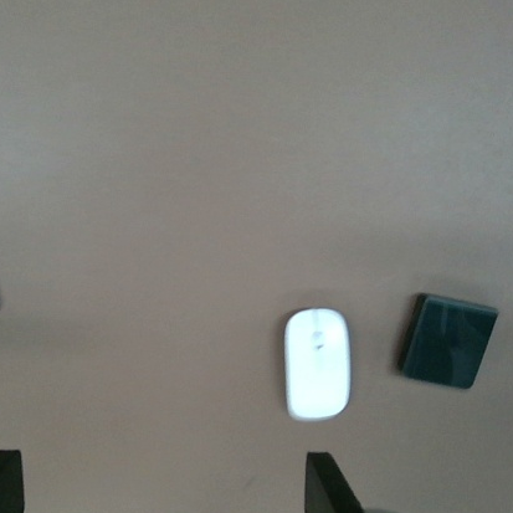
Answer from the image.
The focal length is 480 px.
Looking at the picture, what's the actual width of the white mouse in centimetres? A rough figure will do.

6 cm

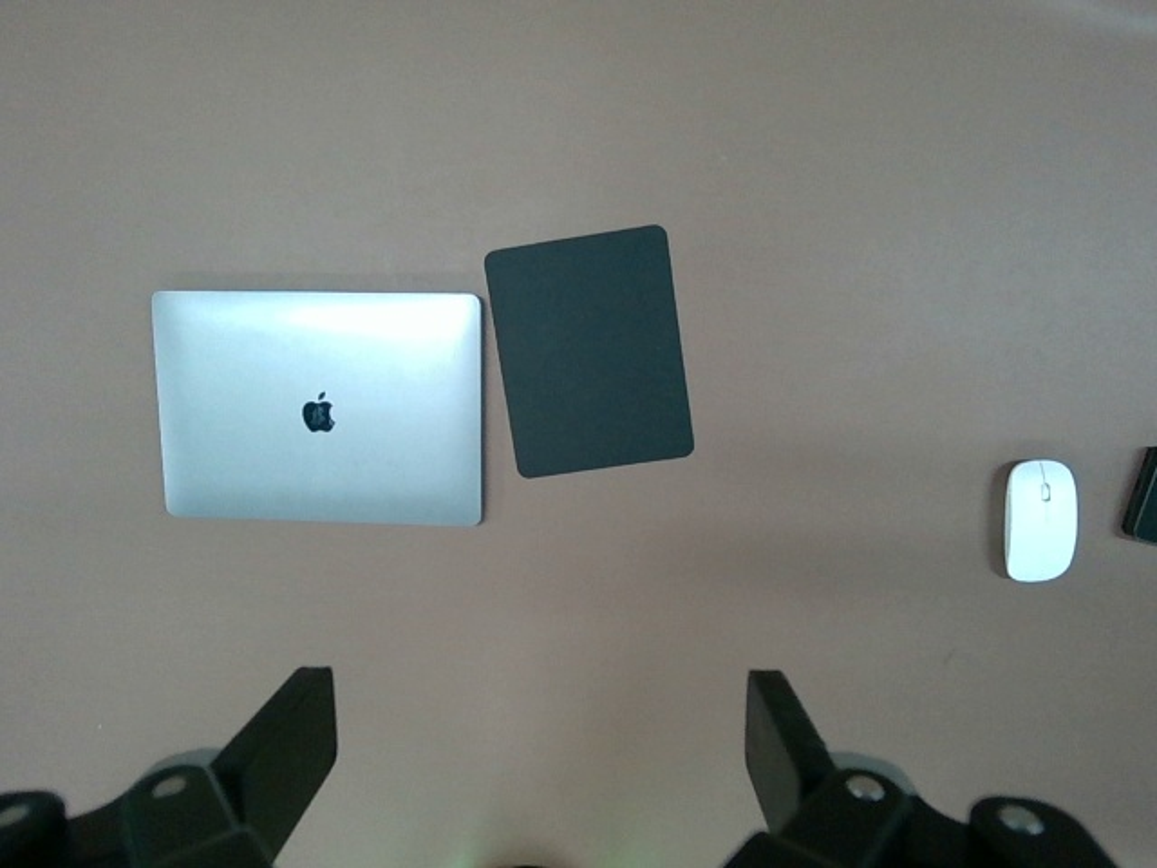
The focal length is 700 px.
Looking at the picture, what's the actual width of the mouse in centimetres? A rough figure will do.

6 cm

